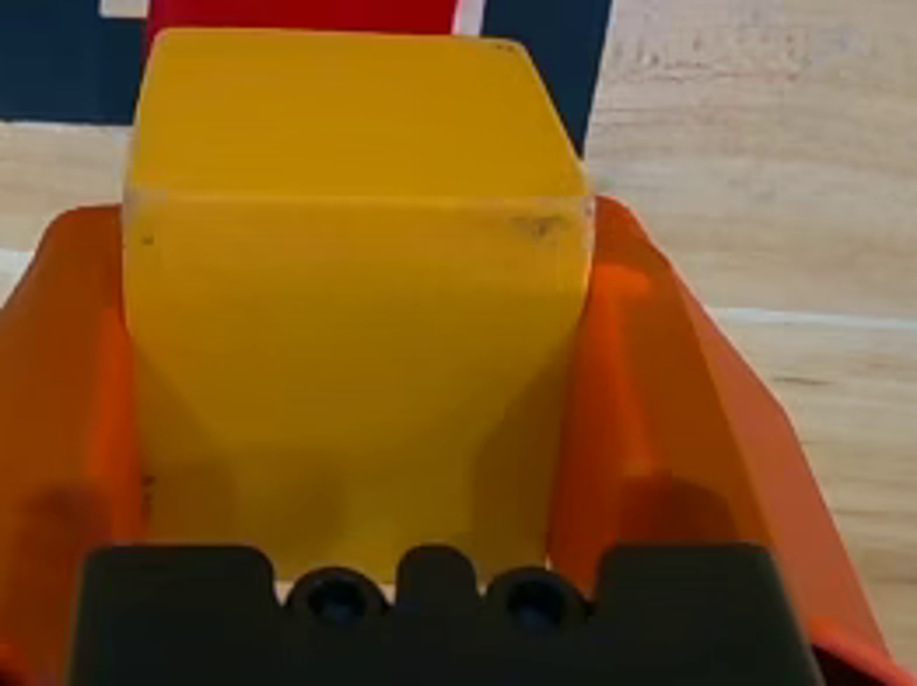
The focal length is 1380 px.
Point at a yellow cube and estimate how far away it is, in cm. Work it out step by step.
Position in the image: (355, 208)
Edge pixels: (127, 298), (579, 314)
Span in pixels = sqrt((579 - 127)**2 + (314 - 298)**2) = 452 px
True span ~ 4.0 cm
Distance = focal length * true span / span in pixels = 1380 * 4.0 / 452 = 12.2 cm
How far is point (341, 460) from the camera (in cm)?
12.9
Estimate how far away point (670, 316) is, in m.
0.12
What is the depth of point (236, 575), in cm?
8.1
